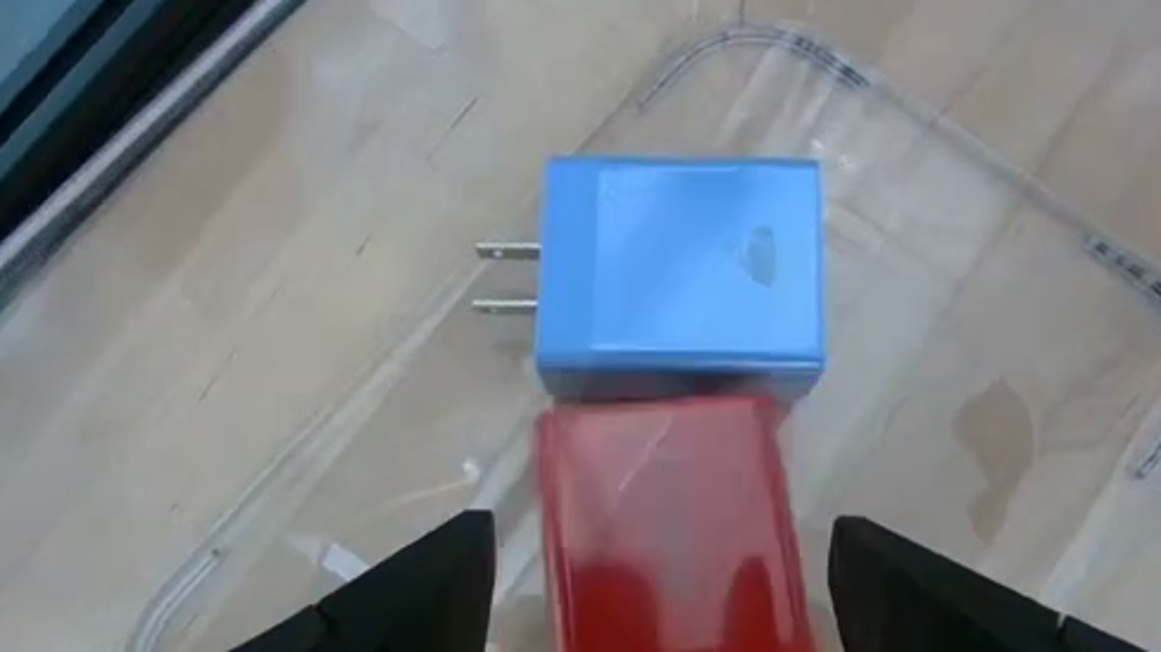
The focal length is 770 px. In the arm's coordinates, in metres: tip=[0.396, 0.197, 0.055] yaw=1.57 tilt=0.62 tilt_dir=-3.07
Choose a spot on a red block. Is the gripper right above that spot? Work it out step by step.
Red block: at (679, 560)
Going straight down, the gripper lands at: (654, 562)
Offset right in the image ≈ 0.005 m
Offset up in the image ≈ 0.000 m
Image right, in the arm's axes = (cos(yaw), sin(yaw)) = (cos(1.57), sin(1.57)) = (0.001, 1.000)
Image up, in the arm's axes = (-sin(yaw), cos(yaw)) = (-1.000, 0.001)
Move = offset right · image right + offset up · image up = 0.005 · (0.001, 1.000) + 0.000 · (-1.000, 0.001) = (0.000, 0.005) m
Goal = tip + move = (0.396, 0.197) + (0.000, 0.005) = (0.396, 0.202) m
Length of the move = √(0.000² + 0.005²) = 0.005 m
Lined up (within 0.02 m)? 0.005 < 0.02, so yes
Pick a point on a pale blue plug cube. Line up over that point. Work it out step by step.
Pale blue plug cube: at (681, 260)
Going straight down, the gripper lands at: (654, 562)
Offset right in the image ≈ 0.007 m
Offset up in the image ≈ 0.058 m
Image right, in the arm's axes = (cos(yaw), sin(yaw)) = (cos(1.57), sin(1.57)) = (0.001, 1.000)
Image up, in the arm's axes = (-sin(yaw), cos(yaw)) = (-1.000, 0.001)
Move = offset right · image right + offset up · image up = 0.007 · (0.001, 1.000) + 0.058 · (-1.000, 0.001) = (-0.058, 0.007) m
Goal = tip + move = (0.396, 0.197) + (-0.058, 0.007) = (0.338, 0.204) m
Length of the move = √((-0.058)² + 0.007²) = 0.058 m
Lined up before moving (within 0.02 m)? 0.058 ≥ 0.02, so no
